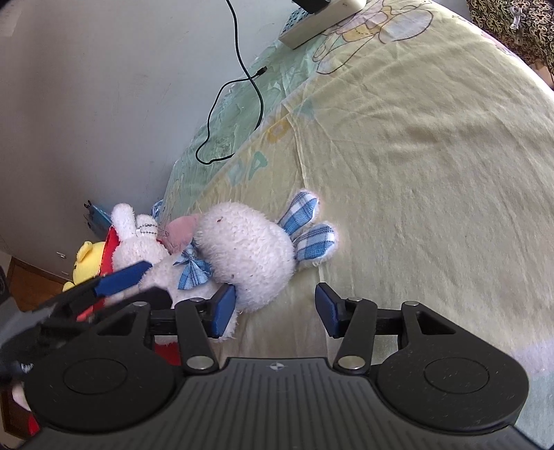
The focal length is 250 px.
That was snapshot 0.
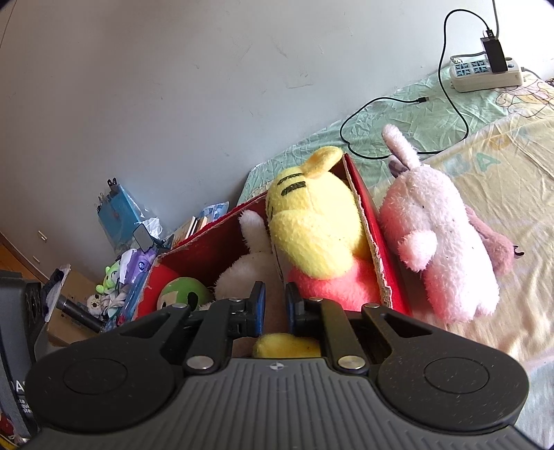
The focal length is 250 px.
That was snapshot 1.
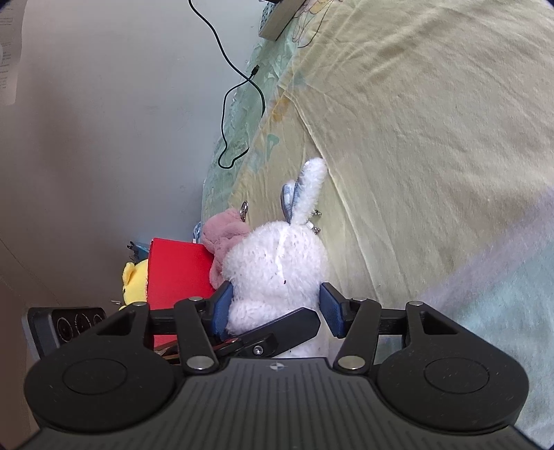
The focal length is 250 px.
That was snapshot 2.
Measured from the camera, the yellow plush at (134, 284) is 30.8 cm away.
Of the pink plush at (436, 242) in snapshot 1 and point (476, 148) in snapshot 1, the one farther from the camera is point (476, 148) in snapshot 1.
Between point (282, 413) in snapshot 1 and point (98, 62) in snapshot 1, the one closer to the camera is point (282, 413) in snapshot 1.
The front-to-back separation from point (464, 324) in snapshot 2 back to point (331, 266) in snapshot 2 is 9.5 cm.
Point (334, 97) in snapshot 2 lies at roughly 19.6 cm from the camera.
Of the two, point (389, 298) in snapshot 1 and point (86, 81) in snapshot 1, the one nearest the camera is point (389, 298) in snapshot 1.
